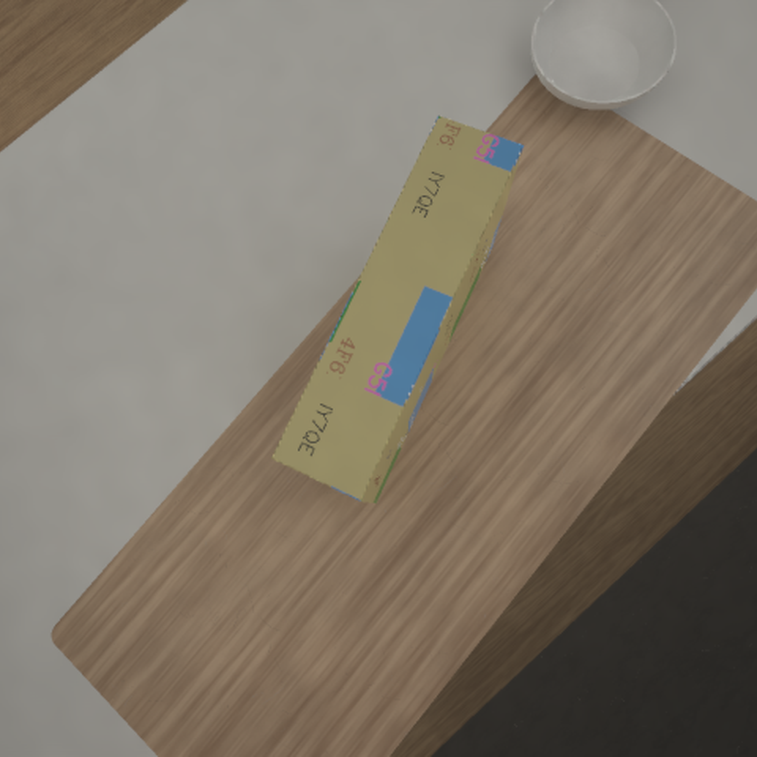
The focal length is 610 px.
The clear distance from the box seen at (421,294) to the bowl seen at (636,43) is 0.143 metres.
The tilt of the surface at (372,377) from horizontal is 0°.
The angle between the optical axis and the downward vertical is 12°.
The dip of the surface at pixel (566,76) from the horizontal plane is 0°.
